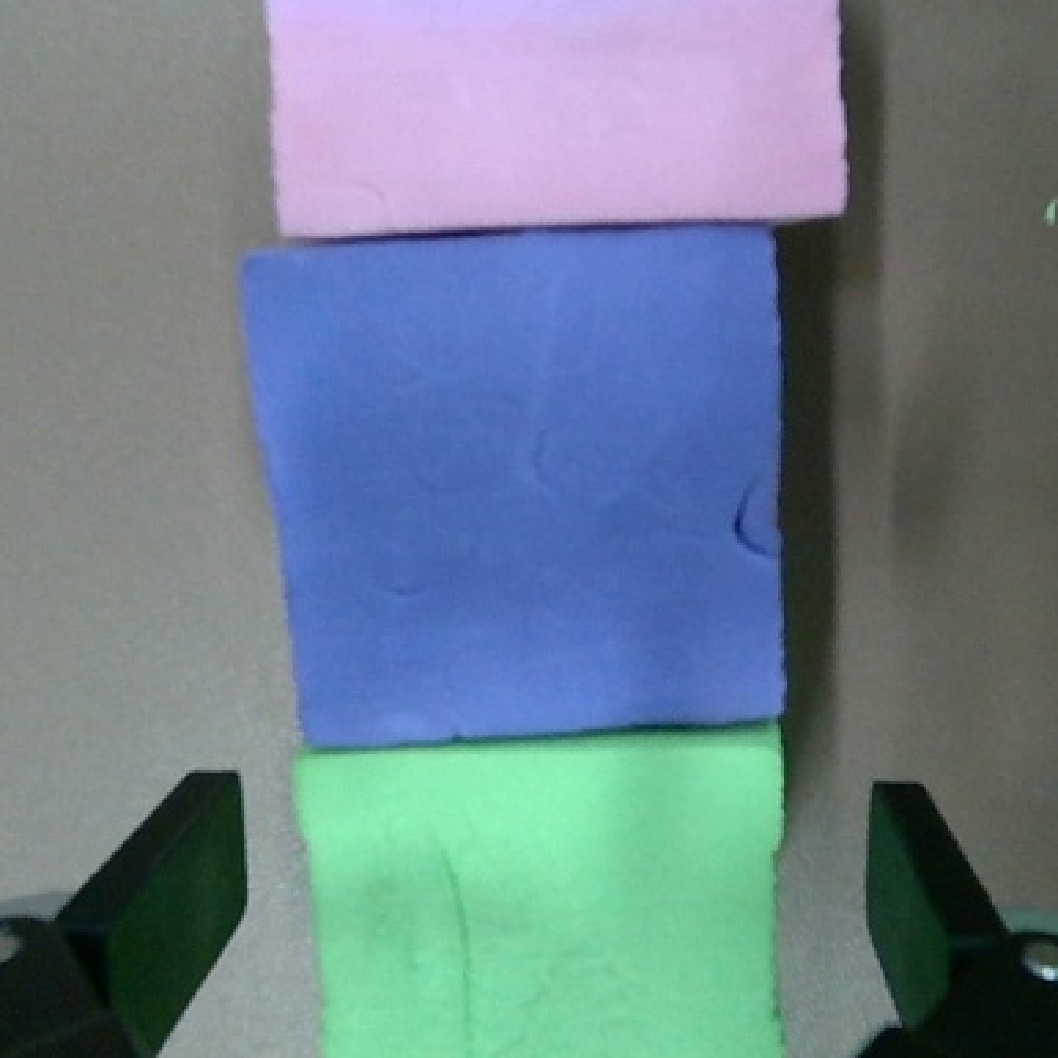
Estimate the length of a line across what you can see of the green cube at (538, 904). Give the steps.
Real size ≈ 5.5 cm
Endpoints: (314, 907), (775, 902)
Size in the image = √((775 - 314)² + (907 - 902)²) = 461 px
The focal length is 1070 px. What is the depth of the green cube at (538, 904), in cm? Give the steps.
Depth = focal length · real size / size in the image = 1070 · 5.5 / 461 = 12.8 cm
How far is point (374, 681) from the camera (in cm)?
12.2
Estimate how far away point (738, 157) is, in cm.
11.2
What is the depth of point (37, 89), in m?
0.168
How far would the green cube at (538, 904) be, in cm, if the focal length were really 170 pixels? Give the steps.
Depth = focal length · real size / size in the image = 170 · 5.5 / 461 = 2.0 cm
